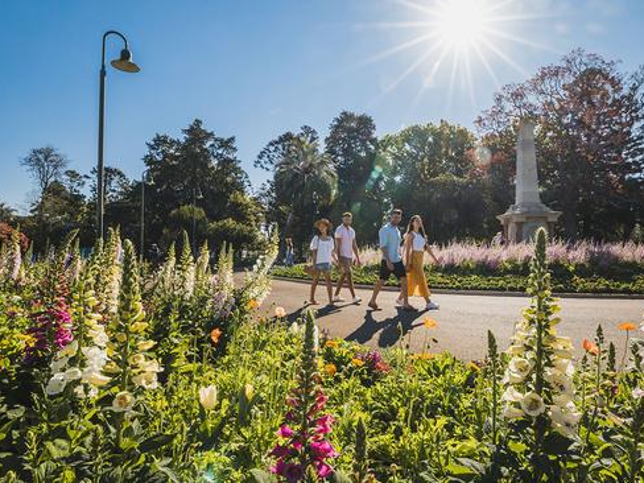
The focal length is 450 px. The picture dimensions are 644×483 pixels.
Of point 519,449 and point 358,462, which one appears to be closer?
point 358,462

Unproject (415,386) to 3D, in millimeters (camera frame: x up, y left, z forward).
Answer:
(-1163, -751, 3591)

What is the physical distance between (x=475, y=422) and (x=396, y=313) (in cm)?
653

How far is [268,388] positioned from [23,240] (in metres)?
32.3

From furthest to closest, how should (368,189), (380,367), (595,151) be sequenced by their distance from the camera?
1. (368,189)
2. (595,151)
3. (380,367)

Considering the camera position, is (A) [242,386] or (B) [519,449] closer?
(B) [519,449]

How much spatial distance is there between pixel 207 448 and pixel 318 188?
46004 mm

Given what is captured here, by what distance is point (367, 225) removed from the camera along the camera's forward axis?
51076 mm

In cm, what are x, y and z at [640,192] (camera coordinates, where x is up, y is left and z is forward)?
(410, -2646, 3627)

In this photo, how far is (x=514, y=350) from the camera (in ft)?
5.83

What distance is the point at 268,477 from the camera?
1.66m

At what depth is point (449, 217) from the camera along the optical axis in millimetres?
44874

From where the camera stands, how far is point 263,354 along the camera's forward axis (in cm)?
426

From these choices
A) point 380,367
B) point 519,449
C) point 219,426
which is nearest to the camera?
point 519,449

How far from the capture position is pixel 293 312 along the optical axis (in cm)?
1024

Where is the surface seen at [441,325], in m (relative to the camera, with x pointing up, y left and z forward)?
(-1.53, -2.18, 8.12)

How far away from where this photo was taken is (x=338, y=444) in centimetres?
291

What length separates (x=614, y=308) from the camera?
9.90 meters

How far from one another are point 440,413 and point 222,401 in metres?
1.66

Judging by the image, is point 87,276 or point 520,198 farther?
point 520,198

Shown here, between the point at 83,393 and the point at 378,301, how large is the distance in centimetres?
981

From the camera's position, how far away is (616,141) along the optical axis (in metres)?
32.0

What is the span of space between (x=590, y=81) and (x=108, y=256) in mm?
36518
